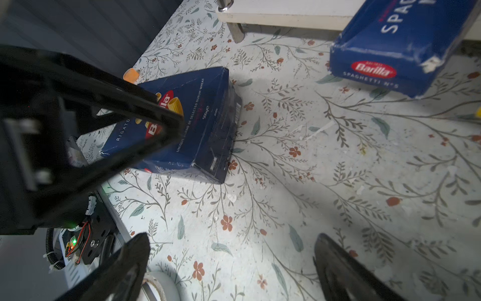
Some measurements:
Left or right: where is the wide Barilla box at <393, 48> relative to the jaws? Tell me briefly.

Relative to the end effector, the wide Barilla box at <393, 48> falls on the right.

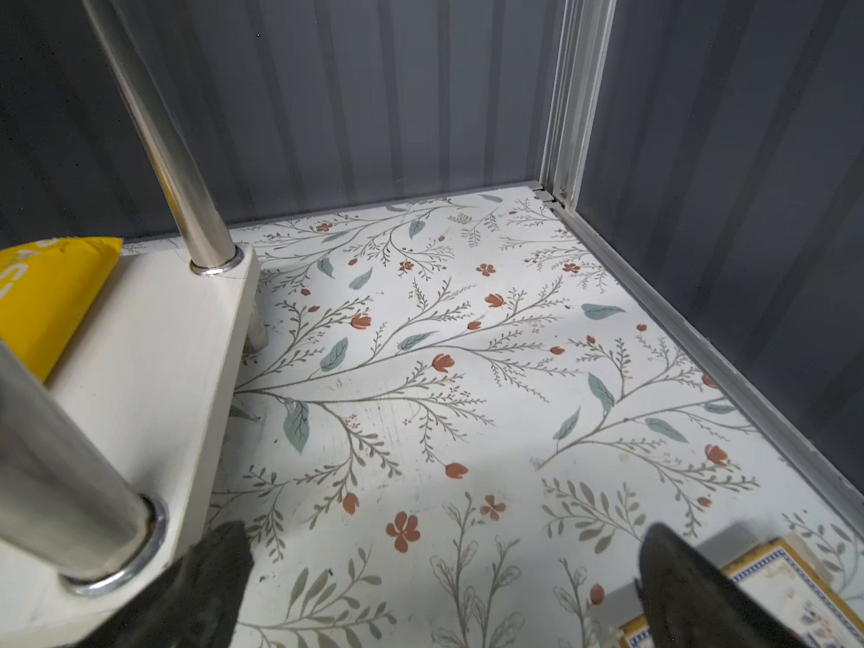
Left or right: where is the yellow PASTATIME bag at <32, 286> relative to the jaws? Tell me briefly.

Relative to the end effector, the yellow PASTATIME bag at <32, 286> falls on the left.

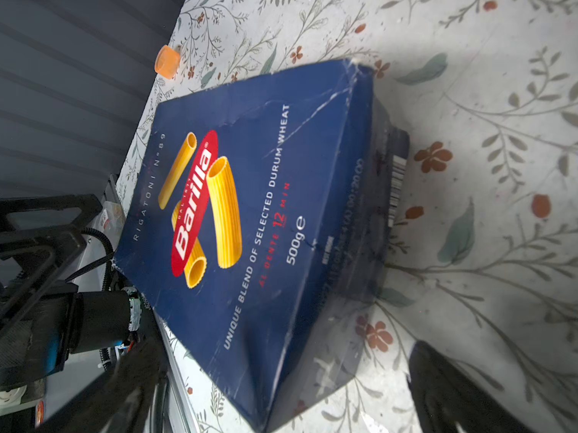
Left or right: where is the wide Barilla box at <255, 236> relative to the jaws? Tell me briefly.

Relative to the end effector, the wide Barilla box at <255, 236> falls on the left.

